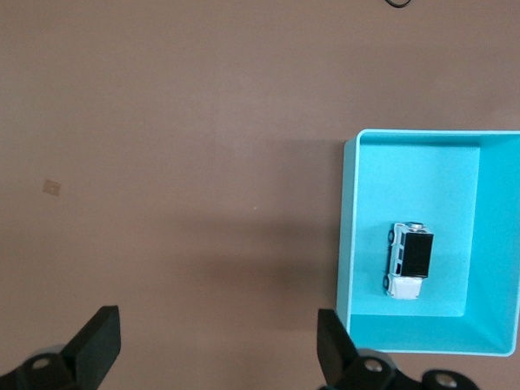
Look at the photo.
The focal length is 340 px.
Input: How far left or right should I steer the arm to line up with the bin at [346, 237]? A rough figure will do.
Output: Roughly 17 centimeters to the right.
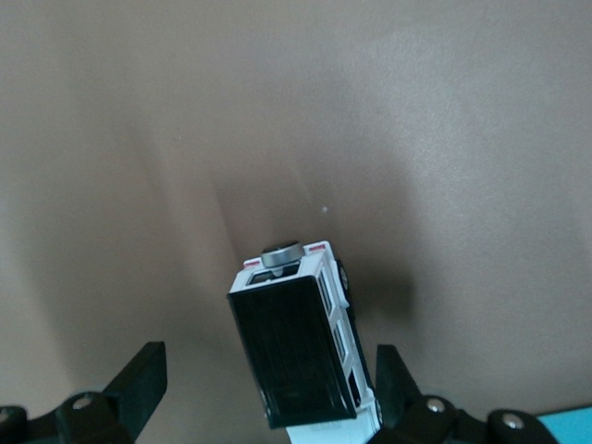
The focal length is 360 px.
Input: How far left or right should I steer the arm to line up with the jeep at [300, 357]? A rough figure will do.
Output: Roughly 1 centimeter to the right.
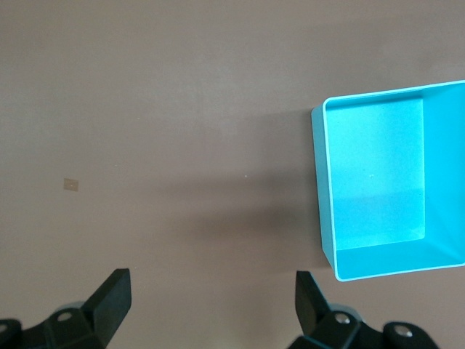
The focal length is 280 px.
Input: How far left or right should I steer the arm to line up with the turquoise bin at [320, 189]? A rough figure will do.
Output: Roughly 18 centimeters to the right.
